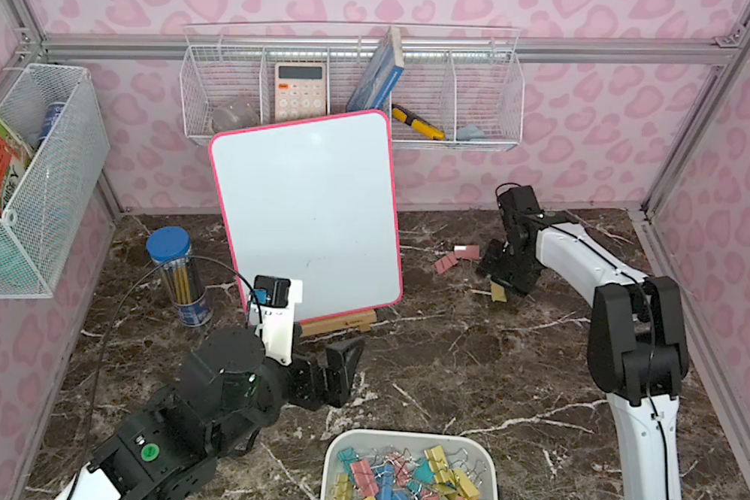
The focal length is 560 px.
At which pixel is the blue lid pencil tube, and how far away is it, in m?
(170, 247), 0.907 m
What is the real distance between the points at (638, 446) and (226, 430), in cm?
46.3
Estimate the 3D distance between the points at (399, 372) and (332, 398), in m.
0.390
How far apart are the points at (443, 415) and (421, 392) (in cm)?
5.2
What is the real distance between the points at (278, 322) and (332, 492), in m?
0.378
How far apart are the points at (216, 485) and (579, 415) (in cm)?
59.4
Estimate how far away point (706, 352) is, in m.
1.042
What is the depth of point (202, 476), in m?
0.500
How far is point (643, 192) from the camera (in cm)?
125.6
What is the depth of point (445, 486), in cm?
83.4
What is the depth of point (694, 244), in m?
1.149
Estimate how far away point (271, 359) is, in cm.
59.9
